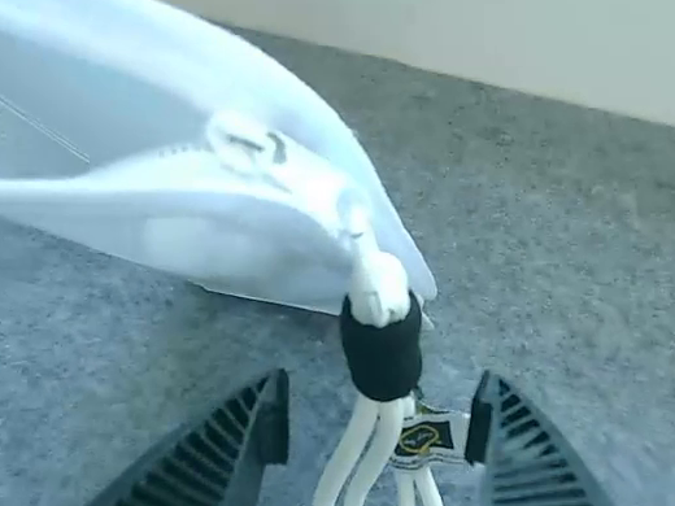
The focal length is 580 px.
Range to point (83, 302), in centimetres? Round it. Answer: It's roughly 31 cm from the lens.
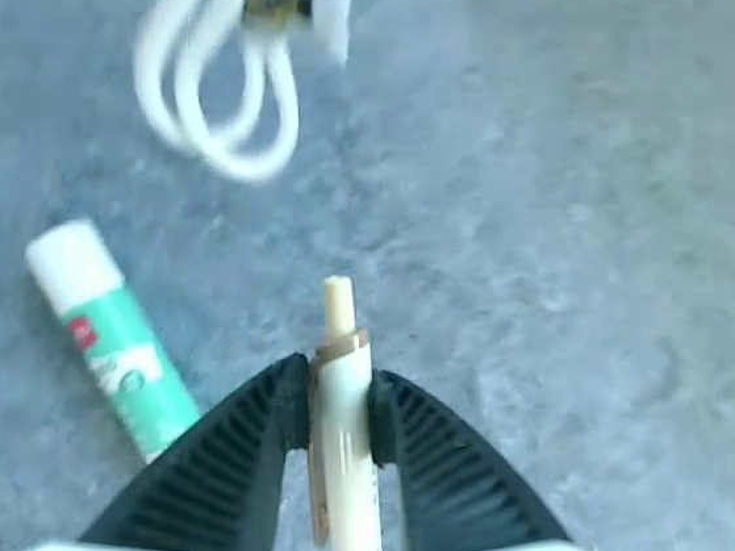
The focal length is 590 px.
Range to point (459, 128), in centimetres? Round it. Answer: It's roughly 22 cm from the lens.
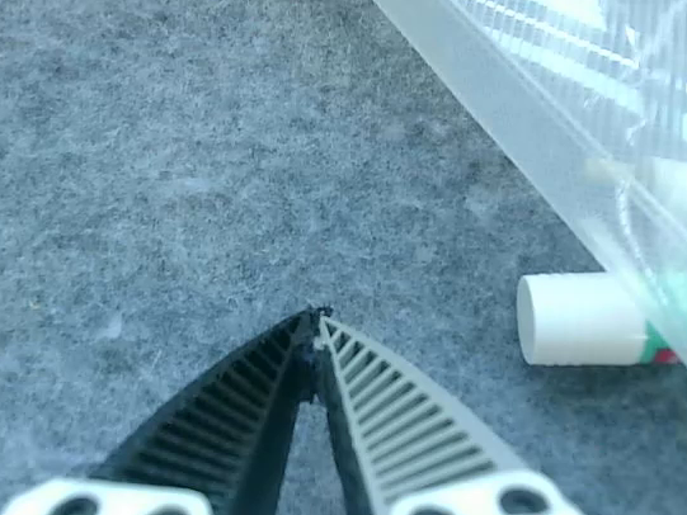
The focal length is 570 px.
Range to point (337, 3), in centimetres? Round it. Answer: It's roughly 16 cm from the lens.
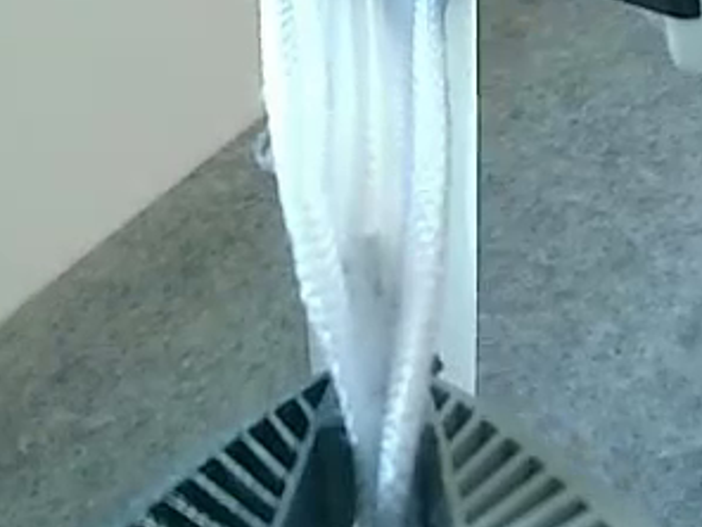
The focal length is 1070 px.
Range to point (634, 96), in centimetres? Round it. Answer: It's roughly 45 cm from the lens.
